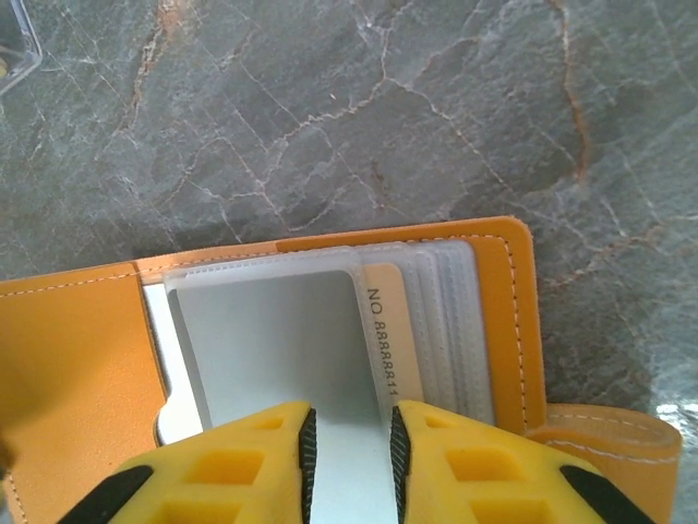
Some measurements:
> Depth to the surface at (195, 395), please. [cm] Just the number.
11.7
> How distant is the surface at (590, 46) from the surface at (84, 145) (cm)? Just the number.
13.5
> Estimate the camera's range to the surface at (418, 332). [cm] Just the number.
8.9
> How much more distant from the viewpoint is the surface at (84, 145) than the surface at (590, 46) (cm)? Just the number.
5.4
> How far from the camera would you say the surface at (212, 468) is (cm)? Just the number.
6.9
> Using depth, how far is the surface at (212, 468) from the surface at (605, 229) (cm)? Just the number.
8.2
